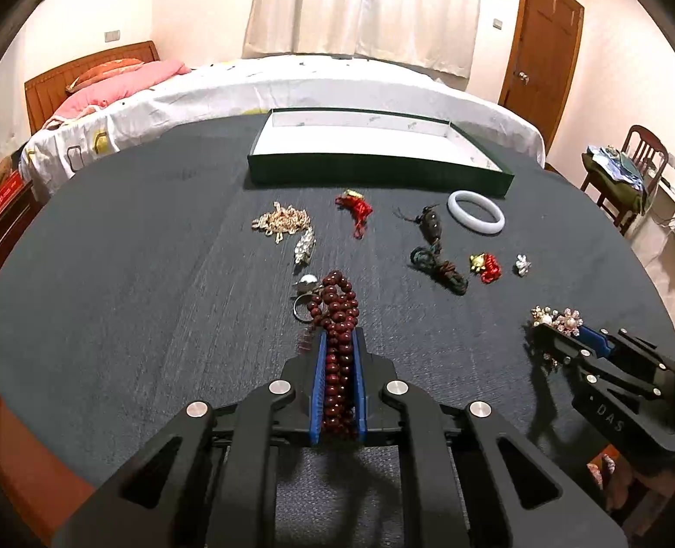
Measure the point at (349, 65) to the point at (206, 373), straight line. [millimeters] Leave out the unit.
1254
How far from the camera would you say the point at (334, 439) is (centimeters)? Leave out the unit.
11.6
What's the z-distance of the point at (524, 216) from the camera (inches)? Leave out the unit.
10.8
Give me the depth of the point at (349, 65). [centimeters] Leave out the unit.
91.3
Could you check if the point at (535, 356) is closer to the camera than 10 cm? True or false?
False.
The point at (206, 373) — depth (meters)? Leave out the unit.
0.132
